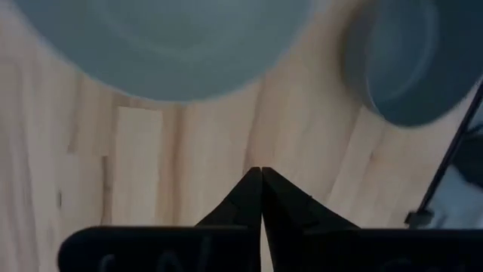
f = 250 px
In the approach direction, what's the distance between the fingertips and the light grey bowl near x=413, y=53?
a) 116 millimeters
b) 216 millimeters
b
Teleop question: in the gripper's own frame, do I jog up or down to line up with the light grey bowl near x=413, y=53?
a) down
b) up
b
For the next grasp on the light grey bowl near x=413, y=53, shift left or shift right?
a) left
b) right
b
